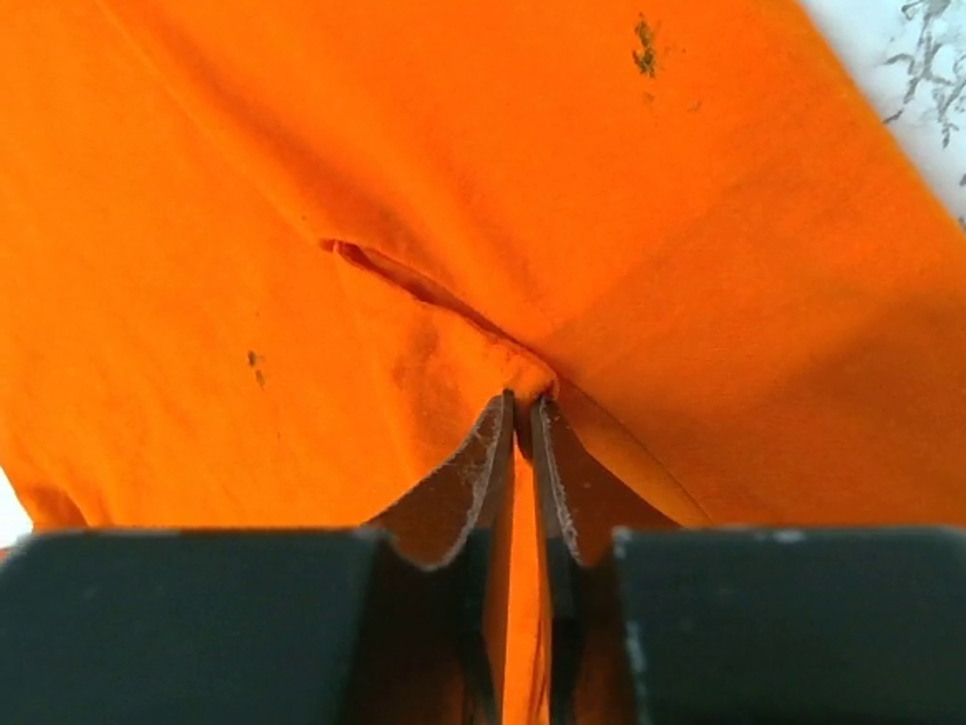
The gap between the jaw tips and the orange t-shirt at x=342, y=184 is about 7 centimeters.
